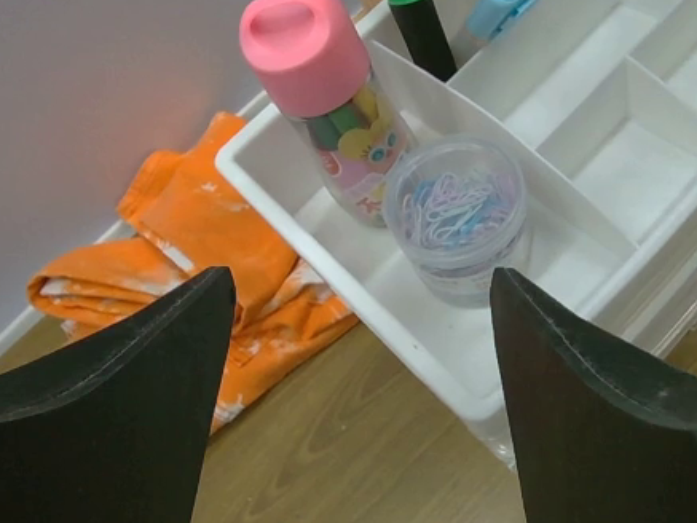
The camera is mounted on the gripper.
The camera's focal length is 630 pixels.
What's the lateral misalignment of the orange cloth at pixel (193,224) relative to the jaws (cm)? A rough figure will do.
16 centimetres to the left

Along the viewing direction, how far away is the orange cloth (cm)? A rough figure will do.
53 centimetres

